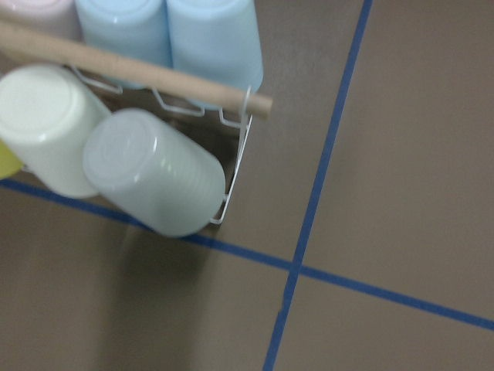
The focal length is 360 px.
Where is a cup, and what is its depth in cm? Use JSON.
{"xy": [155, 173], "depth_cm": 21.1}
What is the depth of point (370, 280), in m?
0.366
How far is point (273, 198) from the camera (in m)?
0.372
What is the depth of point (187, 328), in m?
0.347
